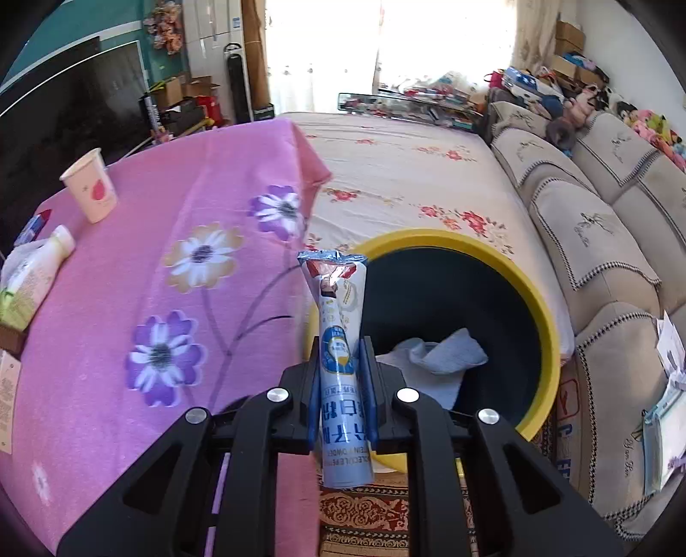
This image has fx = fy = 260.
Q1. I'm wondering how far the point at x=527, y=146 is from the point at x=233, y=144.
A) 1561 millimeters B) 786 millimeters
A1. A)

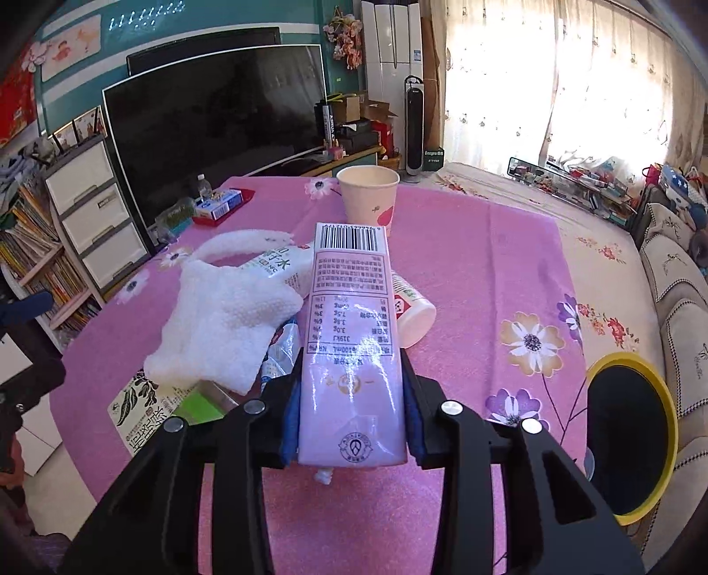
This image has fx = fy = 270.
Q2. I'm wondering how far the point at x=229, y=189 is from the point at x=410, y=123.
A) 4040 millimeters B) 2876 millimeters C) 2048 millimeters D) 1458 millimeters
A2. C)

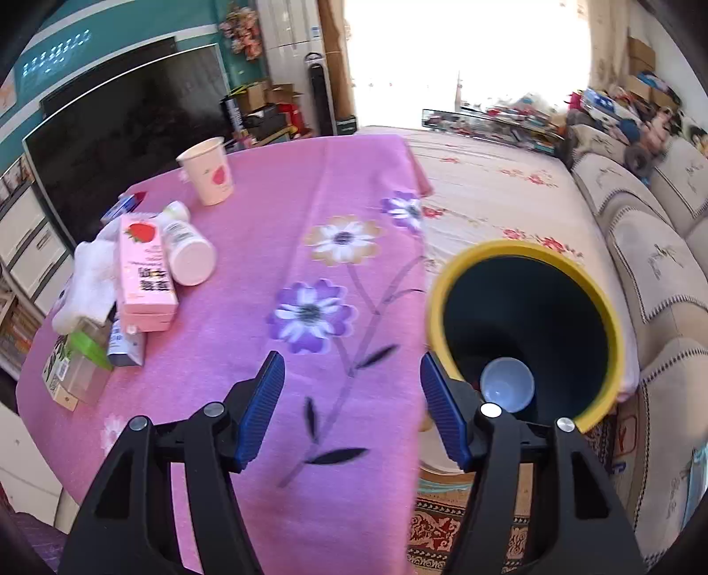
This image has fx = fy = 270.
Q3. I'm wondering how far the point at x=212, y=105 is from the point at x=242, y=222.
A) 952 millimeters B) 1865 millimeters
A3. B)

